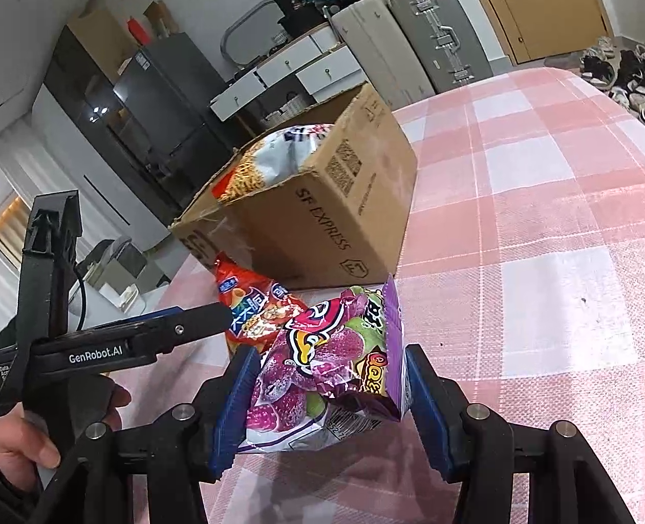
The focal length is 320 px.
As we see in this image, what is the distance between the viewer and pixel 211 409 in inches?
3.00

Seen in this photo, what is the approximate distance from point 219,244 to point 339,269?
0.110 meters

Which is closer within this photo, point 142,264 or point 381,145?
point 381,145

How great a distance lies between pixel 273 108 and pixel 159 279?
58.54 inches

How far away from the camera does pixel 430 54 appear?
4.293 feet

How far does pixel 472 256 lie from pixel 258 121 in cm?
232.4

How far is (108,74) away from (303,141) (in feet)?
9.019

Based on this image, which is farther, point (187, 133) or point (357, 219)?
point (187, 133)

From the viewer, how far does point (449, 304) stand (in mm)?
177

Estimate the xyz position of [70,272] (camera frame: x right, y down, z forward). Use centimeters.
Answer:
(-16.0, 0.4, 15.2)

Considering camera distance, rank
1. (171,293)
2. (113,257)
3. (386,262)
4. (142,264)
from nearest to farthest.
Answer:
(386,262) → (171,293) → (113,257) → (142,264)

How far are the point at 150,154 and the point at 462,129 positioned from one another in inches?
109.45

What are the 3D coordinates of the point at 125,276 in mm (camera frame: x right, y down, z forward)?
(-933, 58, 1279)

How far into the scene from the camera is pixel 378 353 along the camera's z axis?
101 millimetres

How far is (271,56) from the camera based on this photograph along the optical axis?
1.557 metres

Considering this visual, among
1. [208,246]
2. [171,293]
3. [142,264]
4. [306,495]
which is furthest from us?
[142,264]

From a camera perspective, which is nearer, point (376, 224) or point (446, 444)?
point (446, 444)

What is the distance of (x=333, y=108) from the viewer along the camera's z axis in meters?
0.288

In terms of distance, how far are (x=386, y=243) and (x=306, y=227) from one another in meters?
0.054

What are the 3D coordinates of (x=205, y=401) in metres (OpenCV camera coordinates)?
(-0.034, 0.040, 0.079)

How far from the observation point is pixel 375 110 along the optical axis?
235 mm

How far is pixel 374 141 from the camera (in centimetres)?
22.2

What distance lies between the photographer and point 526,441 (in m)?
0.060
